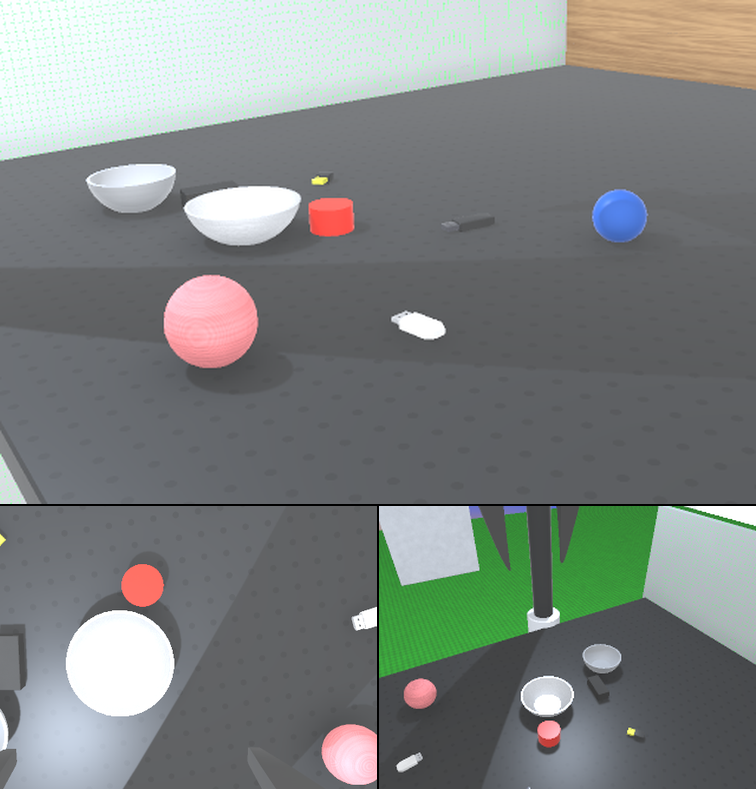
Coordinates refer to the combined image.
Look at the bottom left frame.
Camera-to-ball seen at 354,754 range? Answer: 0.406m
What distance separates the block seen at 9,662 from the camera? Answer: 0.387m
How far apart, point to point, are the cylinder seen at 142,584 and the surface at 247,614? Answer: 0.112m
